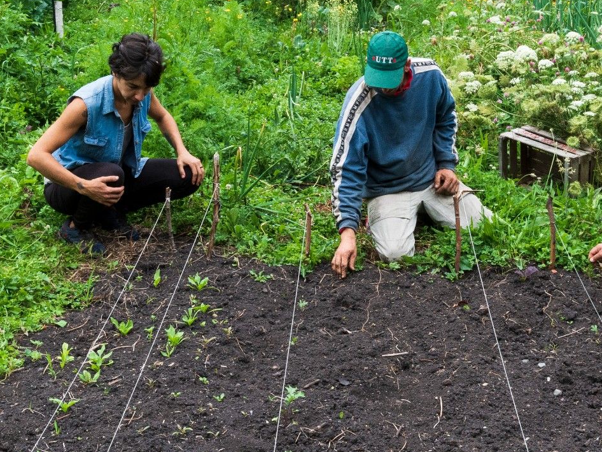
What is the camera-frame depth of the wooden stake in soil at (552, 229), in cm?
416.0
